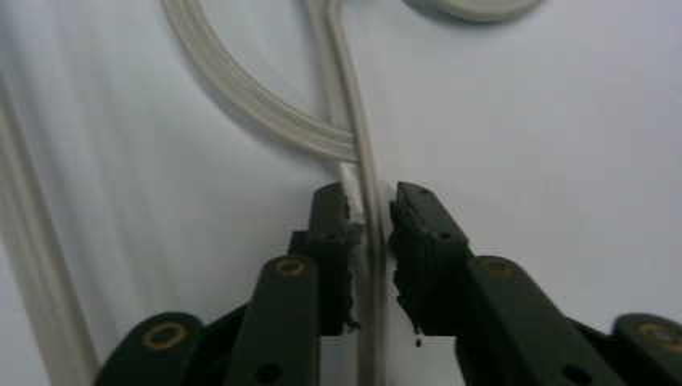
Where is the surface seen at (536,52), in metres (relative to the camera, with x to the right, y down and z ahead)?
(0.067, -0.048, 0.118)

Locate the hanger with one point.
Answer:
[364,161]

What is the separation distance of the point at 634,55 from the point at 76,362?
20.4 cm

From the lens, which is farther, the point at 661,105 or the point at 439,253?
the point at 661,105

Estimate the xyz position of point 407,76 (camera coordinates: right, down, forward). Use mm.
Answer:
(22, -38, 115)

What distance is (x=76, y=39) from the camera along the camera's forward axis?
111 mm

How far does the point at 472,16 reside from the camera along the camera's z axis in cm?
11.3

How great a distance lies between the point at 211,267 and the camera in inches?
4.32

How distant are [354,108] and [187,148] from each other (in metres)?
0.06

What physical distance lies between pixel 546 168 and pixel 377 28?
2.87 inches

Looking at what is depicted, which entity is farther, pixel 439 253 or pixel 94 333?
pixel 94 333

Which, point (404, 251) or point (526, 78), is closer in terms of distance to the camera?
point (404, 251)

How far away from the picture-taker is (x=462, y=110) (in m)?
0.12

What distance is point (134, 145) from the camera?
0.363ft

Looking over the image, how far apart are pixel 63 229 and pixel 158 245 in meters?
0.03

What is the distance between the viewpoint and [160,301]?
4.28 inches

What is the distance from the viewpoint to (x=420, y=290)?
0.239 feet

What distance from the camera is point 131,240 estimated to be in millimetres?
109
